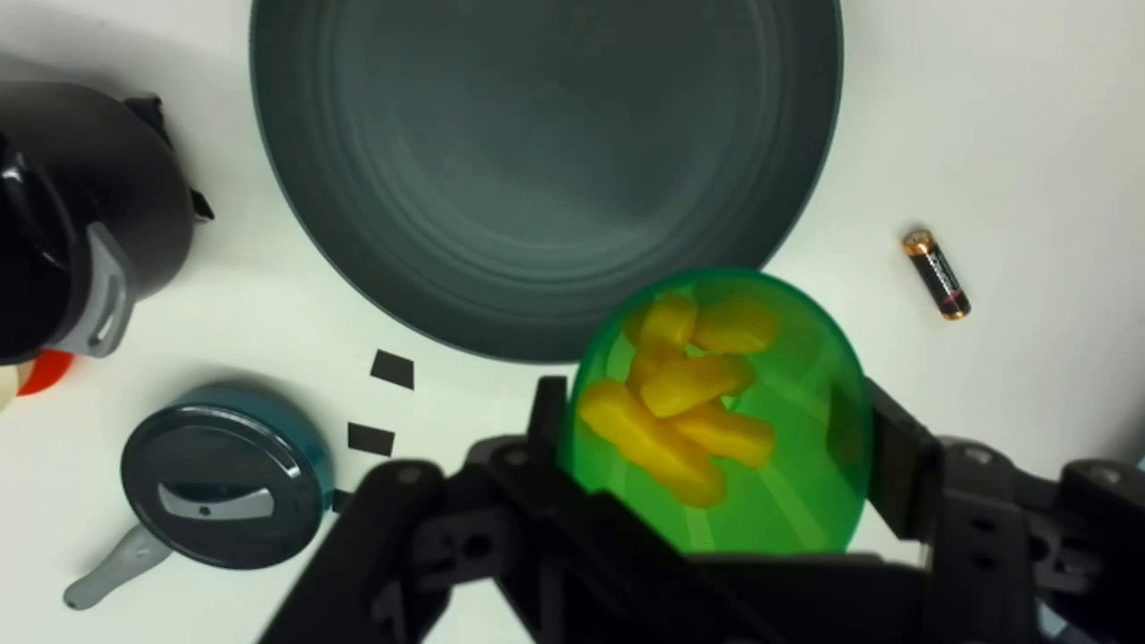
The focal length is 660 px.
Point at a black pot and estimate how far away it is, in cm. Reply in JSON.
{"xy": [133, 198], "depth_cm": 28.1}
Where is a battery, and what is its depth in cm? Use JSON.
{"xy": [937, 273], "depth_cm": 32.2}
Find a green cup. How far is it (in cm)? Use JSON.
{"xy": [795, 410], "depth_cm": 16.0}
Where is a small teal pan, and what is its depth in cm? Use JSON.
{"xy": [223, 474], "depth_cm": 35.8}
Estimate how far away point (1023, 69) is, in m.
0.30
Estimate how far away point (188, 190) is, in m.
0.32
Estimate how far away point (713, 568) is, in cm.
9.3
